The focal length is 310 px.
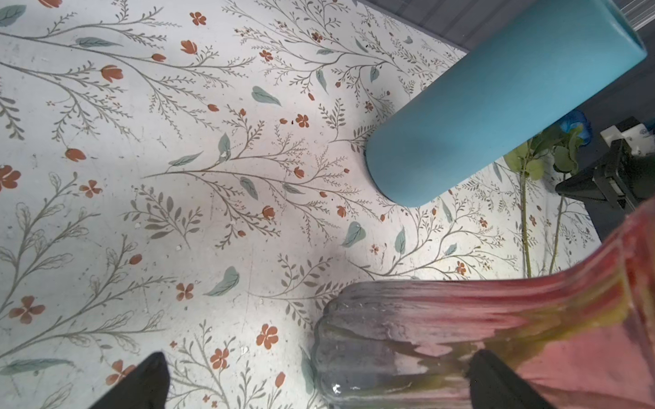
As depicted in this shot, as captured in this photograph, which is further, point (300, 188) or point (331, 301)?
point (300, 188)

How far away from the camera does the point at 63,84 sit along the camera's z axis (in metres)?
0.22

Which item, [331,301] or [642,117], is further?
[642,117]

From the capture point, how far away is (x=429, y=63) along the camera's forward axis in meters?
0.51

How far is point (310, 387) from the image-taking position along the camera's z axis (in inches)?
9.33

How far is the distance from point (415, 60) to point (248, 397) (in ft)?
1.58

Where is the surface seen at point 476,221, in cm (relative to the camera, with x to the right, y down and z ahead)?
(19.9, 2.0, 41.8)

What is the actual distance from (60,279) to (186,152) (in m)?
0.12

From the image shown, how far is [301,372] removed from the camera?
237mm

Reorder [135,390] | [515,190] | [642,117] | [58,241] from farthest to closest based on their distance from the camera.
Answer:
[642,117] → [515,190] → [58,241] → [135,390]

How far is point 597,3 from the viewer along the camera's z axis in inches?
7.14

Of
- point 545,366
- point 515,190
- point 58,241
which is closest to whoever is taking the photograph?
point 545,366

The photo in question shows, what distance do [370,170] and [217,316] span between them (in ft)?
0.67

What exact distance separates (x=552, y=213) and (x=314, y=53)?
18.49 inches

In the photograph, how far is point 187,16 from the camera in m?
0.30

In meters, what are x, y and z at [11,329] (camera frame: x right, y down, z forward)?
(-0.176, 0.065, 0.166)

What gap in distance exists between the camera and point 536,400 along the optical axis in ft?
0.25

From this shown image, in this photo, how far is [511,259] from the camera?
42.7 centimetres

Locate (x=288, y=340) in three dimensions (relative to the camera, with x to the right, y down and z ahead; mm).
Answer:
(-30, 99, 241)

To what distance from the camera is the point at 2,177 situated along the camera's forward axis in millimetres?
185

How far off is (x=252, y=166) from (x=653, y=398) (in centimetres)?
25.9

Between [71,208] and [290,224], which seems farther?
[290,224]

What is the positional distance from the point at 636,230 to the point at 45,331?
0.28m
